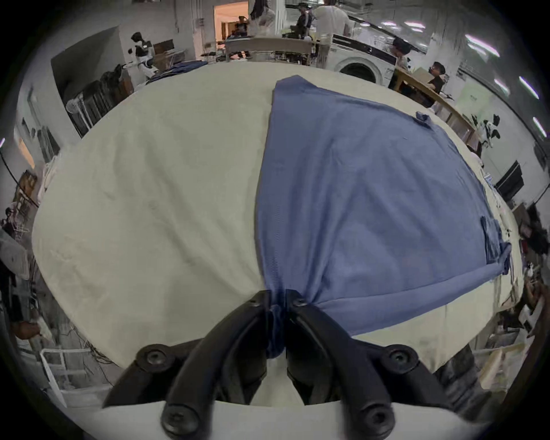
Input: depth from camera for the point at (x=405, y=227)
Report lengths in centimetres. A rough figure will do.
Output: About 17 centimetres.
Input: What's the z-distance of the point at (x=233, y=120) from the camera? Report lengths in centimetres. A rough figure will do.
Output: That's 21 centimetres.
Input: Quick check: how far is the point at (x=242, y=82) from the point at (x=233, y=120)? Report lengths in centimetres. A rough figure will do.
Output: Close to 24 centimetres.
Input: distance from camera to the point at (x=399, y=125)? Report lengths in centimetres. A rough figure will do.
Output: About 26 centimetres.
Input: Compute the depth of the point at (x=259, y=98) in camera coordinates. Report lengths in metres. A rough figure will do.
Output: Approximately 0.25 metres.
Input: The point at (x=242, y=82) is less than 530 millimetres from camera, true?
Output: Yes.
